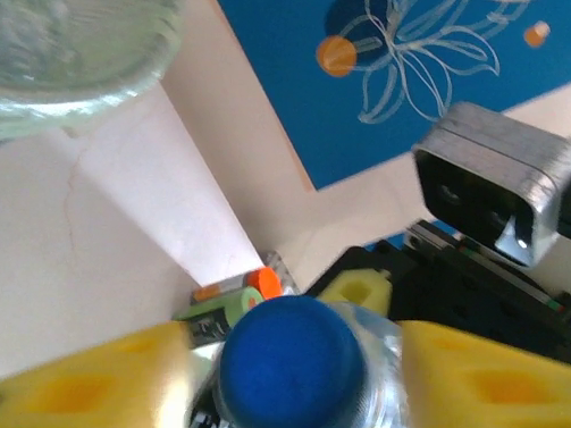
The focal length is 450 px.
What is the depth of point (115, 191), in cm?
53.7
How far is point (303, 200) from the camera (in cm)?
79.2
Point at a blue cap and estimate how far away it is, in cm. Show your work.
Location: (292, 361)
Opposite edges: (219, 372), (364, 372)
Size in the image = 364 - 219 = 145 px
True size ≈ 2.9 cm
Distance = focal length * true size / size in the image = 450 * 2.9 / 145 = 9.0 cm
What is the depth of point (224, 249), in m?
0.69
